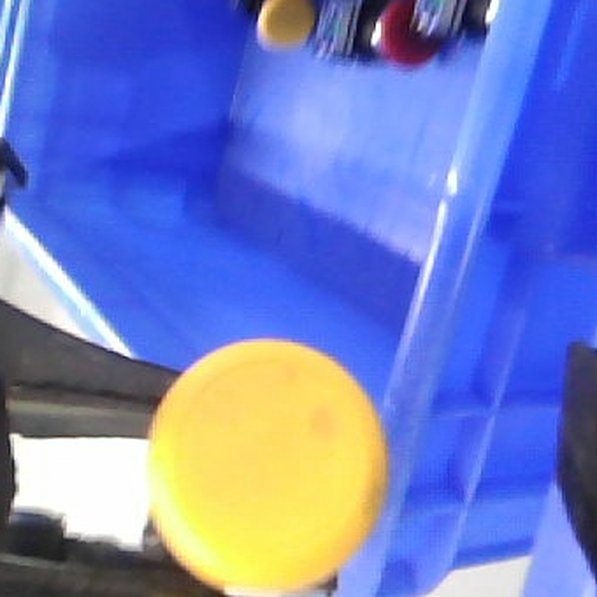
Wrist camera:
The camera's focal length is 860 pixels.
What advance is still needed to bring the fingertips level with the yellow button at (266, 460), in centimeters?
~1.7 centimeters.
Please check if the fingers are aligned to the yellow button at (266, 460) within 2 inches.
Yes.
